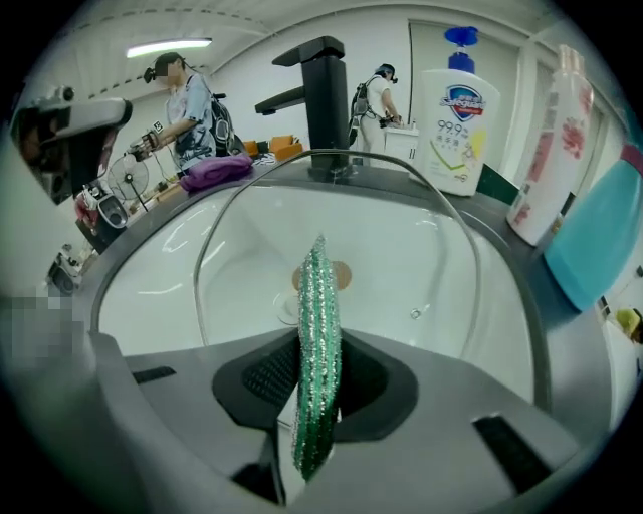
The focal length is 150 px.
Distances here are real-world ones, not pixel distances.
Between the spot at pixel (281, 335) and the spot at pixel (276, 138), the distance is 3.34 meters.
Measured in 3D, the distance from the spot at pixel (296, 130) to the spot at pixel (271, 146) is 0.60 meters.
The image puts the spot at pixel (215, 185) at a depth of 0.25 meters.
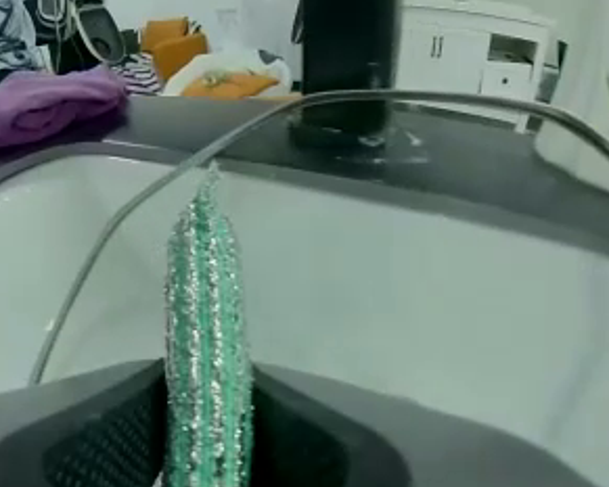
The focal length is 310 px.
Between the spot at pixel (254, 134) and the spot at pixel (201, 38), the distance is 2.87 meters.
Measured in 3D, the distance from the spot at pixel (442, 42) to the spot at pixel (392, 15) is 1.97 meters.
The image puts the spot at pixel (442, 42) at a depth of 1.62 meters.
